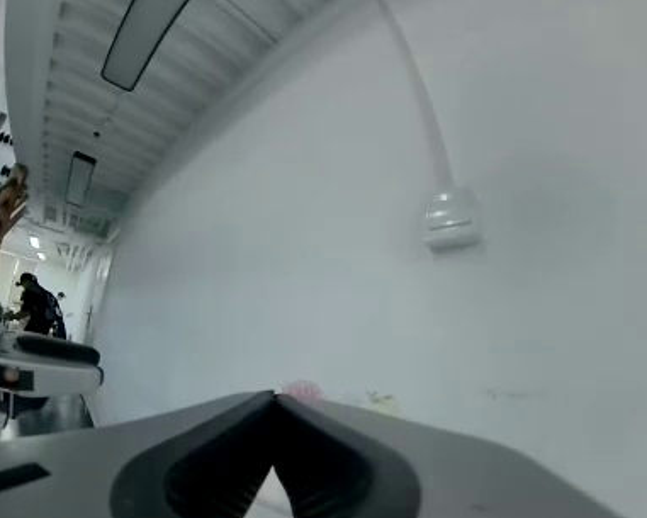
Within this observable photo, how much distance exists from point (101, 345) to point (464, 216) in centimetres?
278.6

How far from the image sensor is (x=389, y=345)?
17.05 inches

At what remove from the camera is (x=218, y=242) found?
872 mm

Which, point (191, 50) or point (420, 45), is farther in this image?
point (191, 50)

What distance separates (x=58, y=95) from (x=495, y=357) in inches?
106.79

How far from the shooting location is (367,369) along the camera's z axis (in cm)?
44.0

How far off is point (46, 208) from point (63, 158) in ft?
5.27

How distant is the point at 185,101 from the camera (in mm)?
1467

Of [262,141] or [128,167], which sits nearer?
[262,141]

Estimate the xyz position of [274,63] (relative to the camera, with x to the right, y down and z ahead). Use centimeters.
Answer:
(-20.2, -95.6, 105.7)

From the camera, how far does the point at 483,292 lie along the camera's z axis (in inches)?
14.77

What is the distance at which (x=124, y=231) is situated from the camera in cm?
213.7

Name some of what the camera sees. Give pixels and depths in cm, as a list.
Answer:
- white wall box (452,219): 38.9 cm

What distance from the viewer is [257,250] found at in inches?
28.31

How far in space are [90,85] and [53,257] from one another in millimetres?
5063

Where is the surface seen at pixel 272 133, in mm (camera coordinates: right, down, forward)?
(-172, -458, 860)

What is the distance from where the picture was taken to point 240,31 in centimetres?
106.3

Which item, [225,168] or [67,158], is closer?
[225,168]
